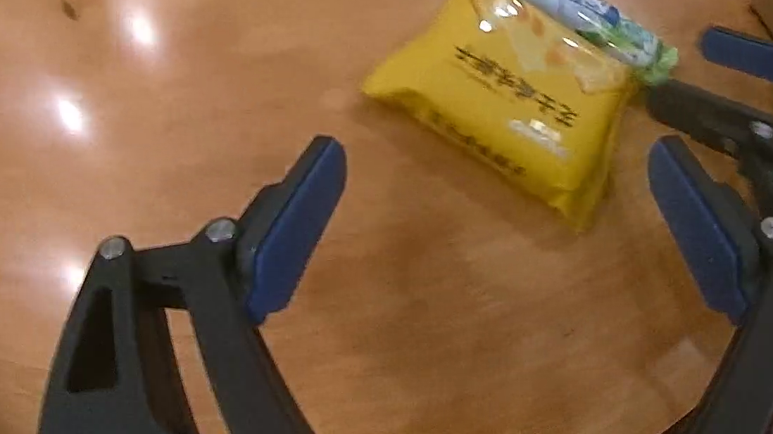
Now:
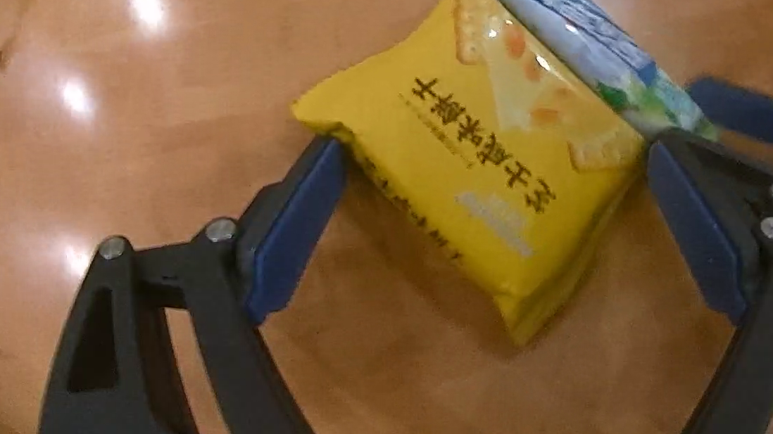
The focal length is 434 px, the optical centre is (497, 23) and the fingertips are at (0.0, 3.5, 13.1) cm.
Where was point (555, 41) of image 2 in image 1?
[541, 5]
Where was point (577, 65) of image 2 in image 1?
[559, 18]
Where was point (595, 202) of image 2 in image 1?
[605, 114]
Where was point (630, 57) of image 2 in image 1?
[596, 7]
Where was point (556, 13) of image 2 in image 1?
out of view
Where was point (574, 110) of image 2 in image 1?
[573, 52]
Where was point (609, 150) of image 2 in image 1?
[605, 77]
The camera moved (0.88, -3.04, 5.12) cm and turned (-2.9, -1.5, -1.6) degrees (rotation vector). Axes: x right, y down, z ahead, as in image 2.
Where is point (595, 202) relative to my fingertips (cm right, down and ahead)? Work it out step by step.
In image 1: (605, 114)
Lens distortion: too large to triangulate
Estimated depth ≈ 12.2 cm
Right of the camera ≈ 3.0 cm
Down from the camera ≈ 5.5 cm
From the fingertips = (right, down, depth) - fingertips = (3.0, 5.5, 12.2) - (0.0, 3.5, 13.1) = (3.0, 2.0, -0.9) cm
Between the fingers? maybe
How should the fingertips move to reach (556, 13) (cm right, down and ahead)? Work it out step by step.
In image 1: out of view, so can't triangulate
Estimated depth ≈ 15.3 cm
Right of the camera = (x - centre x) × depth / focal length = (556 - 497) × 15.3 / 434 = 2.1 cm
Down from the camera = (y - centre y) × depth / focal length = (13 - 23) × 15.3 / 434 = -0.4 cm
From the fingertips = (right, down, depth) - fingertips = (2.1, -0.4, 15.3) - (0.0, 3.5, 13.1) = (2.1, -3.9, 2.2) cm
Between the fingers? no
